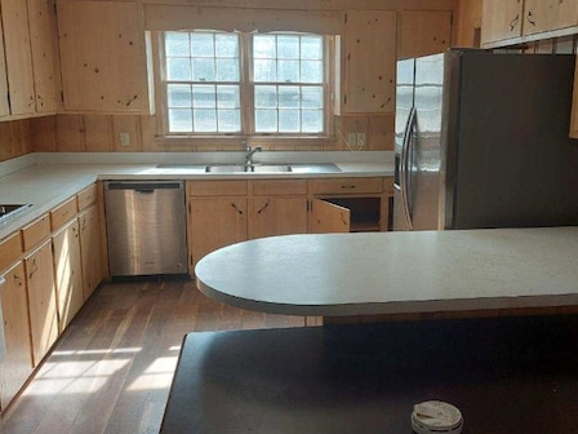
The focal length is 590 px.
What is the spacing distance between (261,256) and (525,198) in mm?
1176

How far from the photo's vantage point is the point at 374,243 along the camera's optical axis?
201 centimetres

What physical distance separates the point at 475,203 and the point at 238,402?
1.41 m

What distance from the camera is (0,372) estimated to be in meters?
2.58

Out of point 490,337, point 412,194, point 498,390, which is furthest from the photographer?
point 412,194

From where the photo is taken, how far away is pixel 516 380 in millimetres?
1406

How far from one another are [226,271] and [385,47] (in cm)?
339

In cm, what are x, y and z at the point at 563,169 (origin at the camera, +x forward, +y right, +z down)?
(231, 110, -19)

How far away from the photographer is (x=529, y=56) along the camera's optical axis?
224 cm

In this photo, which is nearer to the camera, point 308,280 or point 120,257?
point 308,280

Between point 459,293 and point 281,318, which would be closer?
point 459,293

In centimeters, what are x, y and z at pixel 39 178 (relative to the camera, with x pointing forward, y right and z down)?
(406, -165, -25)

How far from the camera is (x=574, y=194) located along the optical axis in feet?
7.64

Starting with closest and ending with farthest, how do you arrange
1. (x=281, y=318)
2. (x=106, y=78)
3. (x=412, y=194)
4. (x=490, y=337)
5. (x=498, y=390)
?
(x=498, y=390) < (x=490, y=337) < (x=412, y=194) < (x=281, y=318) < (x=106, y=78)

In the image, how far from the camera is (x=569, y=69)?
7.34 ft

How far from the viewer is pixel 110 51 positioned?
175 inches

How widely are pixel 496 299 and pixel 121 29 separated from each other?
3765 mm

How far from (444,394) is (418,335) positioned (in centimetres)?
32

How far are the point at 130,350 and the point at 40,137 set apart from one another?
222 centimetres

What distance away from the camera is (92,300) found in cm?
410

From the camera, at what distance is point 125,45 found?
14.6ft

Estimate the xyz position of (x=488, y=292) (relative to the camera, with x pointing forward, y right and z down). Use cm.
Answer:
(152, 52, 20)

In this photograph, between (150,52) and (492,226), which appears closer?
(492,226)
